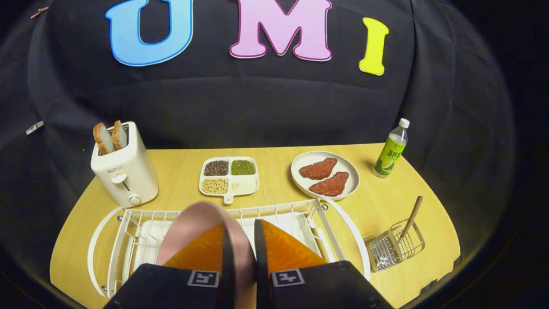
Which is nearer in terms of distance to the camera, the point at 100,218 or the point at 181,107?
the point at 100,218

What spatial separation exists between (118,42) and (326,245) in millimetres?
823

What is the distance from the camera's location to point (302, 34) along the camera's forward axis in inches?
19.06

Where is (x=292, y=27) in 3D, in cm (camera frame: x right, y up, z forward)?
(7.7, 45.4, 46.1)

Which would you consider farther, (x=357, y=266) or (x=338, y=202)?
(x=338, y=202)

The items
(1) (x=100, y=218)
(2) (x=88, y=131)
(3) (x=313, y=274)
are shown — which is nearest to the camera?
(3) (x=313, y=274)

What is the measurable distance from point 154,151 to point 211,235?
1.912 ft

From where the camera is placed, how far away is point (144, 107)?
1.589 ft

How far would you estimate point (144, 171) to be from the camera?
1.110 feet

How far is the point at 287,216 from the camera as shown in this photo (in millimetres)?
401

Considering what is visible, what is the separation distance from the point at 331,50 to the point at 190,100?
0.524m

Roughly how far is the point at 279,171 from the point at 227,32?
49.5cm

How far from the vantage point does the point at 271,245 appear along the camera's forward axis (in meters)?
0.107

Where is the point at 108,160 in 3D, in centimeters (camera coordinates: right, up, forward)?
(-32.6, -1.9, 26.6)

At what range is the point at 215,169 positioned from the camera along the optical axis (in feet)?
1.646

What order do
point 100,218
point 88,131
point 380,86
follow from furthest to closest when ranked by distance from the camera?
point 380,86 > point 88,131 > point 100,218

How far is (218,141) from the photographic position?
25.37 inches

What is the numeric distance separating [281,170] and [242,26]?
1.663 ft

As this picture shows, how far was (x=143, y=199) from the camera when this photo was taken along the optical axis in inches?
14.03

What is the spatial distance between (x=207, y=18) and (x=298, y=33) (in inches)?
11.38

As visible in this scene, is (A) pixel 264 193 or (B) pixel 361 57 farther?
(B) pixel 361 57

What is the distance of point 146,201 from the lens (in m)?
0.365

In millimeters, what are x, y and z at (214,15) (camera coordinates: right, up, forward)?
(-151, 459, 373)
